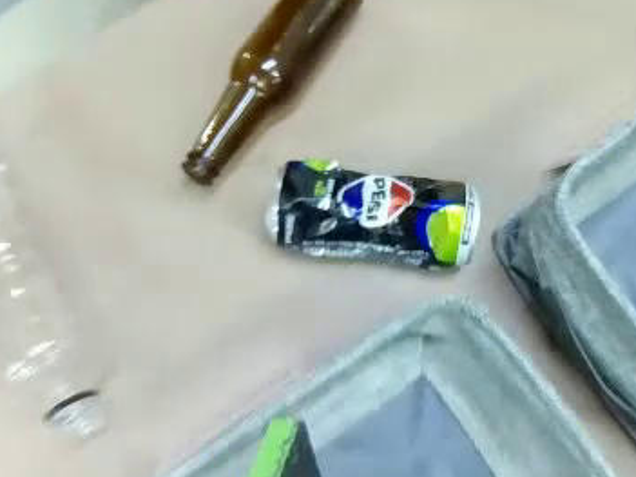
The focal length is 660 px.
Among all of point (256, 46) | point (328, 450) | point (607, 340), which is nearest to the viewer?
point (607, 340)

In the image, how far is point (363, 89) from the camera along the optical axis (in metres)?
0.493

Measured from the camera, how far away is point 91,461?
41.3 cm

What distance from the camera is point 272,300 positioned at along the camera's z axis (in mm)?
445

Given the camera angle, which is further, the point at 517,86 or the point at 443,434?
the point at 517,86

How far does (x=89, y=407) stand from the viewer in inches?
16.50

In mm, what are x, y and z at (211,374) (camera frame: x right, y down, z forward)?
(-72, 90, 430)

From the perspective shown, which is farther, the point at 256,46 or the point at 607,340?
the point at 256,46

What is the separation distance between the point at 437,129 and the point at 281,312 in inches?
7.00

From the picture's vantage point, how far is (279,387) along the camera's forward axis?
42.5cm

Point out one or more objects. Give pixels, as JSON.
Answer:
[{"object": "Bottle basket", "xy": [339, 381]}]

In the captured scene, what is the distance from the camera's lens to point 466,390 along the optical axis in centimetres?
40.8

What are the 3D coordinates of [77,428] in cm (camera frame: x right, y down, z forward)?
(-16.7, 12.9, 41.8)

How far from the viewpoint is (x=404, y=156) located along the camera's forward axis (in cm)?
47.4

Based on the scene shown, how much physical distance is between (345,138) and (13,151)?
265 mm

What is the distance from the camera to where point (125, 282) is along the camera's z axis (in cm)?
45.2

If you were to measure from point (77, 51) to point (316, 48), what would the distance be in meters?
0.208

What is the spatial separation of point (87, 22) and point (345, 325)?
1.410 metres
